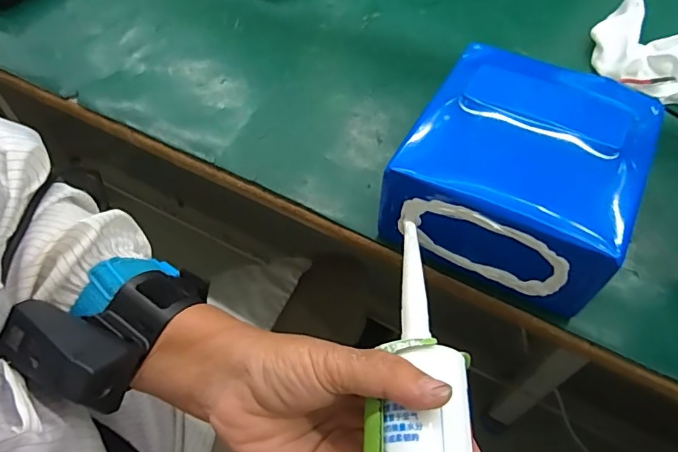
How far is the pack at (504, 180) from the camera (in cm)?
33.3
